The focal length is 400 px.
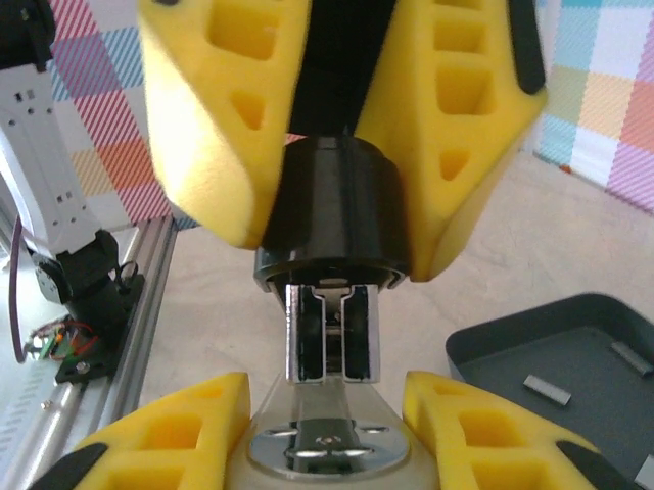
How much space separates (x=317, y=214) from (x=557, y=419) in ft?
1.232

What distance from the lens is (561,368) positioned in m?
0.381

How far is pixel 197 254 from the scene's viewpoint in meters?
0.672

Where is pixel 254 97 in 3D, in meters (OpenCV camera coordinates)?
(-0.010, -0.022, 0.059)

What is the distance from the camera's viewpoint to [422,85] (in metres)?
0.069

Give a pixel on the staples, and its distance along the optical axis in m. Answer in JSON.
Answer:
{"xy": [547, 388], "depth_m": 0.358}

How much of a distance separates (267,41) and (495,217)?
621mm

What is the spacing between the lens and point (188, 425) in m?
0.070

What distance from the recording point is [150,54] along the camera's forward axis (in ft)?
0.199

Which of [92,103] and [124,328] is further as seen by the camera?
[92,103]

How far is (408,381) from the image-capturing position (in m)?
0.086

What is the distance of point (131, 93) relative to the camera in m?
0.686

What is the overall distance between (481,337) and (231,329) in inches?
11.55

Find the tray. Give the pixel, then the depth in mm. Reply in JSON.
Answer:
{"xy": [572, 326], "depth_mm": 416}

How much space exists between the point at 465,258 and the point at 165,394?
0.411 m

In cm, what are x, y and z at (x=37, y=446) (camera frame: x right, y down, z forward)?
(-28.8, 20.2, 40.2)

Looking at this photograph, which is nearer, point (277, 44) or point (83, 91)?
point (277, 44)

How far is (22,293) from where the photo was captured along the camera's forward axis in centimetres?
65.6

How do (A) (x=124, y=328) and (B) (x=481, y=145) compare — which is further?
(A) (x=124, y=328)

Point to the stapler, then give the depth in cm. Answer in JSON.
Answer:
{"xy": [332, 235], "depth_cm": 6.1}
